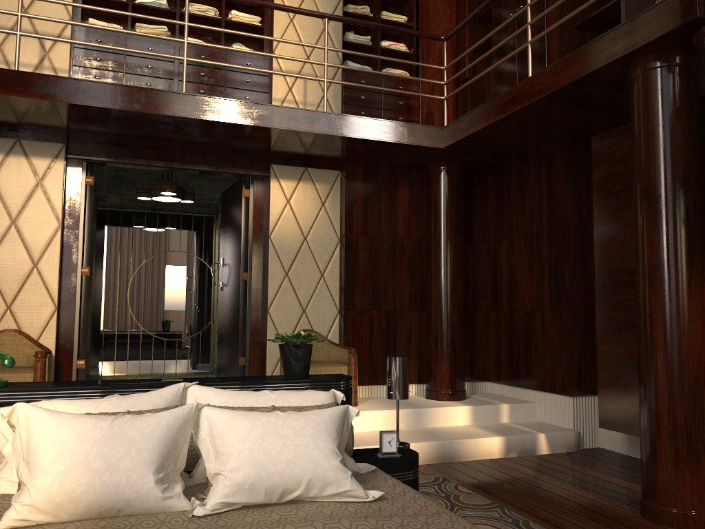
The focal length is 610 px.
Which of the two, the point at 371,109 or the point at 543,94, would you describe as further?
the point at 371,109

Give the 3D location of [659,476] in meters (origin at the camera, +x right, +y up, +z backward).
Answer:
(1.41, -0.97, -2.80)

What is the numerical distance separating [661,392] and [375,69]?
376 centimetres

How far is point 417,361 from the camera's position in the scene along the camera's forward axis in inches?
202

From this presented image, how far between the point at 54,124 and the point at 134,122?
558 millimetres

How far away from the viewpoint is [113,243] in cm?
623

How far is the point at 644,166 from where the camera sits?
295cm

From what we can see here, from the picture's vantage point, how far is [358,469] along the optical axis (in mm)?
2178

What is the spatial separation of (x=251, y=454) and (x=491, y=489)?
2.01 meters

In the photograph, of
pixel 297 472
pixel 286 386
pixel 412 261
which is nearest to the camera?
pixel 297 472

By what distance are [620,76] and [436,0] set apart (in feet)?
9.47

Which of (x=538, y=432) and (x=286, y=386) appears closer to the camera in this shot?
(x=286, y=386)

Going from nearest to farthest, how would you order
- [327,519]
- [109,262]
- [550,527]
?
[327,519]
[550,527]
[109,262]

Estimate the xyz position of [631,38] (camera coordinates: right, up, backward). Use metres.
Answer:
(1.34, 1.08, -2.92)

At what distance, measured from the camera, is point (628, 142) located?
3.54m

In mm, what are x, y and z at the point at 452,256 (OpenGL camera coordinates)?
(801, 63, -4883)

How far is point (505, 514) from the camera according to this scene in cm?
287

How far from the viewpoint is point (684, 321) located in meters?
2.79

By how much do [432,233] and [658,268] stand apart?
2.26 meters

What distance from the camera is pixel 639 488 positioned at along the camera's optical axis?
338 cm

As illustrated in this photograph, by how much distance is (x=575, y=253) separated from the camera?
14.7 feet

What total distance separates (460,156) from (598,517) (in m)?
2.86

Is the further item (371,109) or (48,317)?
(371,109)
